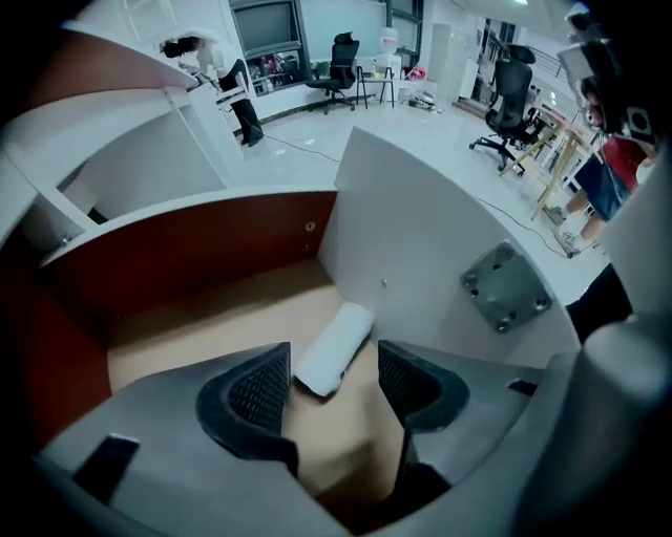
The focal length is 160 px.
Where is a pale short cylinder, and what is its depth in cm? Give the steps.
Location: (336, 346)
Opposite edges: (319, 335), (352, 360)
Apparent size = sqrt((352 - 319)**2 + (360 - 335)**2) = 41 px
True size ~ 3.7 cm
Depth = focal length * true size / apparent size = 160 * 3.7 / 41 = 14.4 cm
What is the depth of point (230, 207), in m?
0.101
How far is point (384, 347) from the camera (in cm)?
7.8
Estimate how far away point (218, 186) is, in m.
0.499
